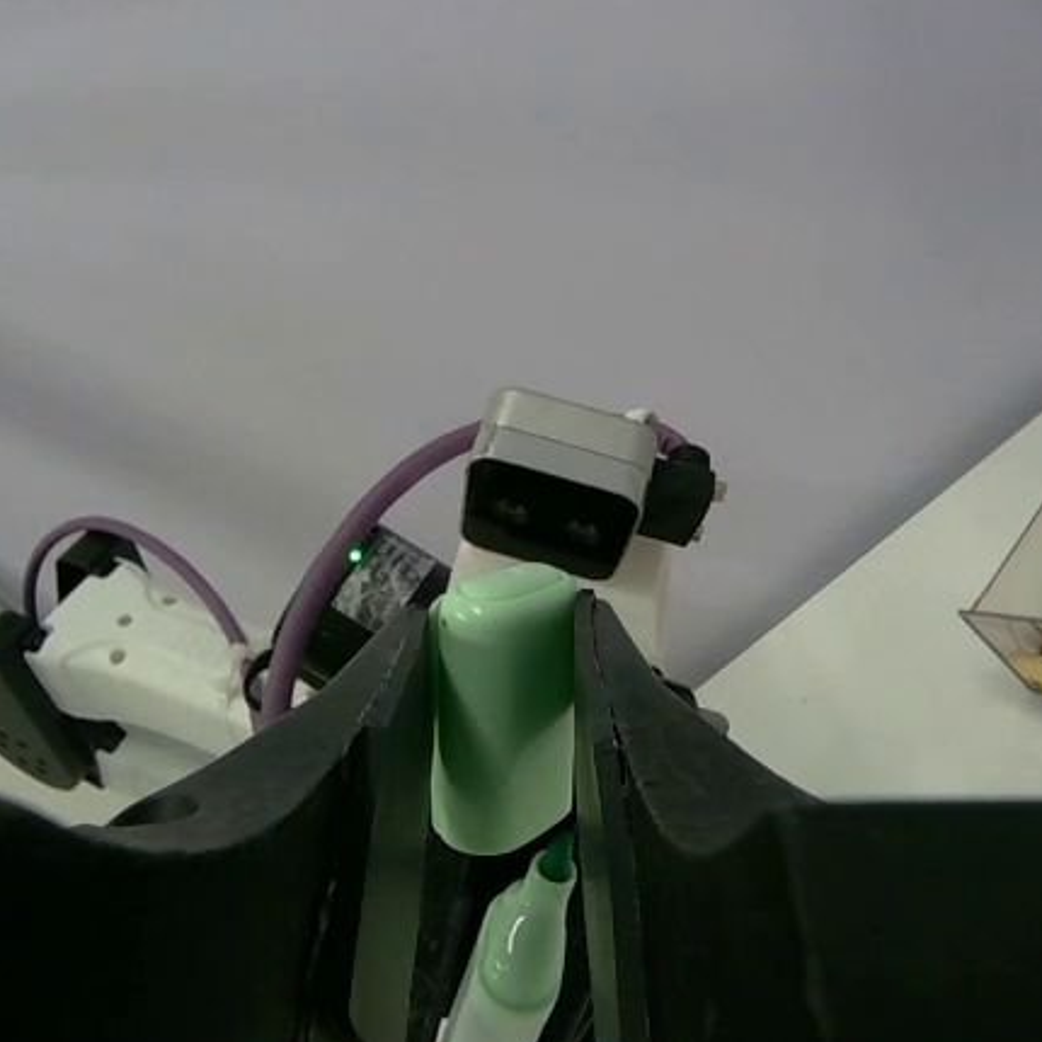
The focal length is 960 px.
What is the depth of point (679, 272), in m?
0.668
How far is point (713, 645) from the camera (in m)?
0.772
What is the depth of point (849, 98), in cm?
62.9
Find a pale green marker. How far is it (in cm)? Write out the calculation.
Pixel: (500, 791)
Opposite edges: (501, 852), (505, 568)
Apparent size = √((505 − 501)² + (852 − 568)²) = 284 px
True size ≈ 4.4 cm
Depth = focal length × true size ÷ apparent size = 960 × 4.4 ÷ 284 = 14.9 cm
